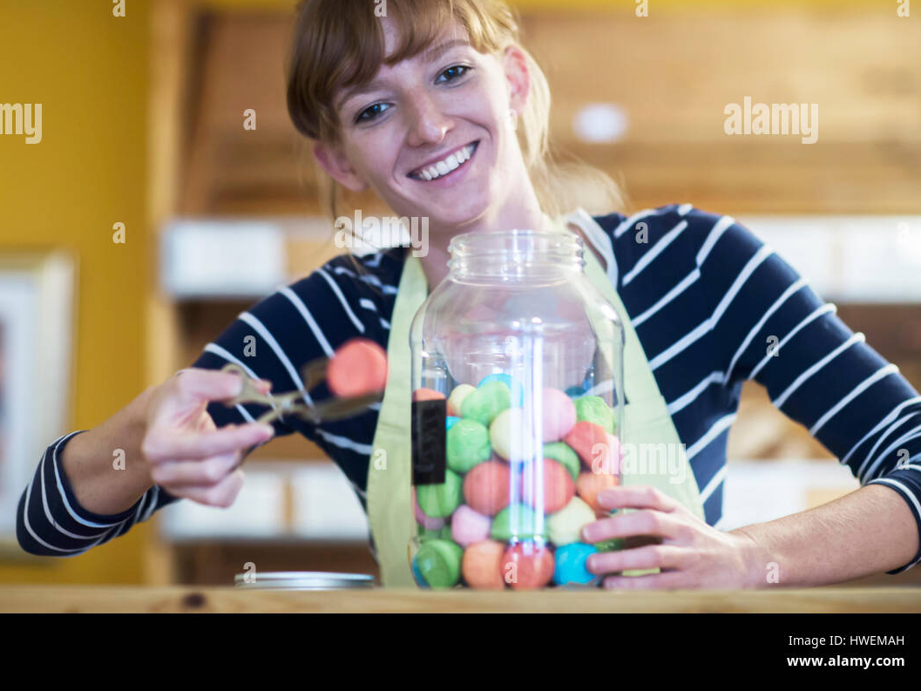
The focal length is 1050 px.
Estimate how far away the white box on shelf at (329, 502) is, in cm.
247.9
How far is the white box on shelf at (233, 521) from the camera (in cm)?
248.0
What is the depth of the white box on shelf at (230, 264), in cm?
252.3
